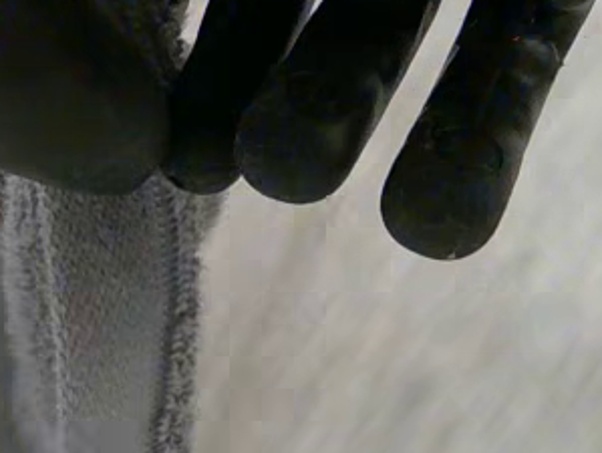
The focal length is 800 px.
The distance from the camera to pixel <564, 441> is 54 cm.
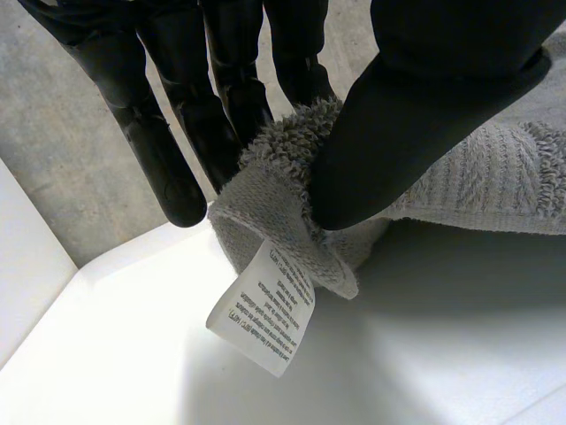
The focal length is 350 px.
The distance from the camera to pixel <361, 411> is 13 cm.
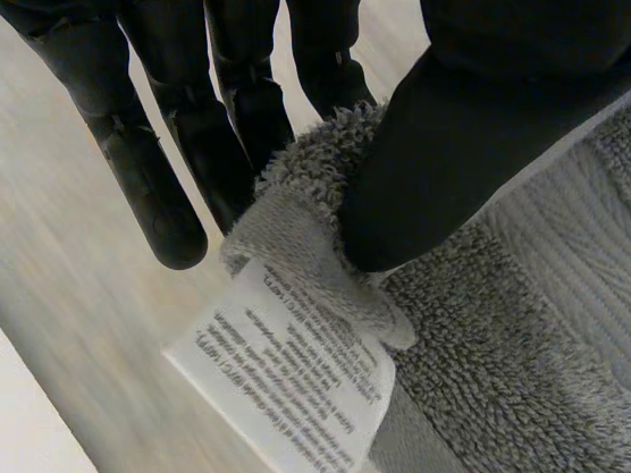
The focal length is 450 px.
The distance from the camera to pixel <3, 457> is 47 cm.
